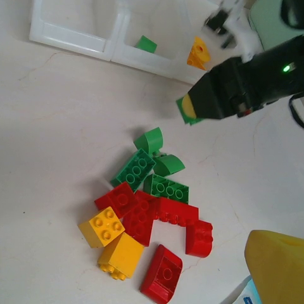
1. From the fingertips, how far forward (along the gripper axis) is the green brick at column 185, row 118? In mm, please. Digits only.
256
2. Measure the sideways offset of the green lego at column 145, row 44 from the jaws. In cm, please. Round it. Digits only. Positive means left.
-5
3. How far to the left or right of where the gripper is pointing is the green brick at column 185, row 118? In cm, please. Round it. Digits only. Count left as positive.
-9
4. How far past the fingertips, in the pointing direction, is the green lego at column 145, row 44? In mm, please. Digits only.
390
